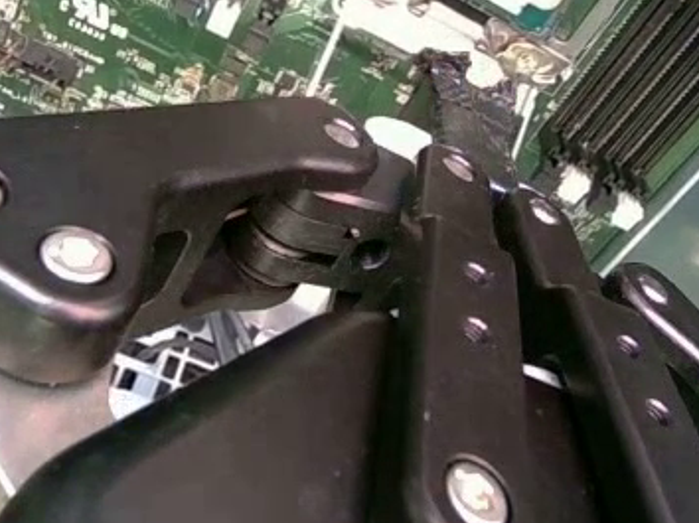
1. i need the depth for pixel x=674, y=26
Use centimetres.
About 21.1 centimetres from the camera.
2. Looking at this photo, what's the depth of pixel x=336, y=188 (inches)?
Roughly 4.4 inches from the viewpoint.
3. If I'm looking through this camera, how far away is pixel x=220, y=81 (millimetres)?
That's 237 millimetres.
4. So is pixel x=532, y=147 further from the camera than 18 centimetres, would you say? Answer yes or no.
yes
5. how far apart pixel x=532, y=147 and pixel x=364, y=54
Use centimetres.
Around 6.2 centimetres.
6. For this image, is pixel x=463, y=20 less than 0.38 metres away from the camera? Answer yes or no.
yes
